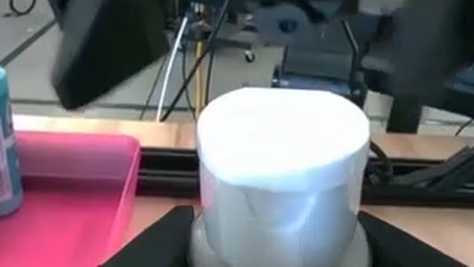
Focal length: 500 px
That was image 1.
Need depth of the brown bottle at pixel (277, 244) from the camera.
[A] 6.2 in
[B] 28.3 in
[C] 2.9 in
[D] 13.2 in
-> [C]
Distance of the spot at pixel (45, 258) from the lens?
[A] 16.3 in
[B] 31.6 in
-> [A]
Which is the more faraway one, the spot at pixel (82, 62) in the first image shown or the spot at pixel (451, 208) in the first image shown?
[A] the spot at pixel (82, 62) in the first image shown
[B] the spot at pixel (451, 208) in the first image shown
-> [B]
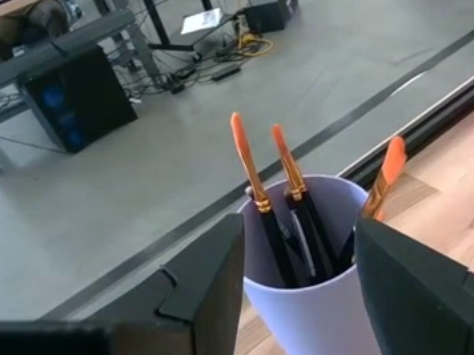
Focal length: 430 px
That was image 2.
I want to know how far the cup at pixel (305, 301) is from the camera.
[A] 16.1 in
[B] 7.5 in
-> [B]
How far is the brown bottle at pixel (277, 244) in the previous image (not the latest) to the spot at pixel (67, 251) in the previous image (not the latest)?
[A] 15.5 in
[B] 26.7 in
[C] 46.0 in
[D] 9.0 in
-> [A]
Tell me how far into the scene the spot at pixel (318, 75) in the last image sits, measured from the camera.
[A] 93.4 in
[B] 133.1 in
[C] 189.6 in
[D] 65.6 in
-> [A]
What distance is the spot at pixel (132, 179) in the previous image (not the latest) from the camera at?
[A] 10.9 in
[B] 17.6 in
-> [B]
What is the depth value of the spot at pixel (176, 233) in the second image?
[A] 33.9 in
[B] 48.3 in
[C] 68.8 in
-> [C]
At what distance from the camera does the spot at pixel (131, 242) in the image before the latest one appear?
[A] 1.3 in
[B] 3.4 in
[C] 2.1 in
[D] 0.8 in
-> [B]
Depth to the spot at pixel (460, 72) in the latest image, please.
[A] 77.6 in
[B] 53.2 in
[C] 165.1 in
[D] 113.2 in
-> [A]
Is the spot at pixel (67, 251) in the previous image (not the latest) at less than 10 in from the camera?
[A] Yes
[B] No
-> [B]
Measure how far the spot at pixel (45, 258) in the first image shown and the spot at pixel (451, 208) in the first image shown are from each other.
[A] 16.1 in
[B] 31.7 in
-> [A]
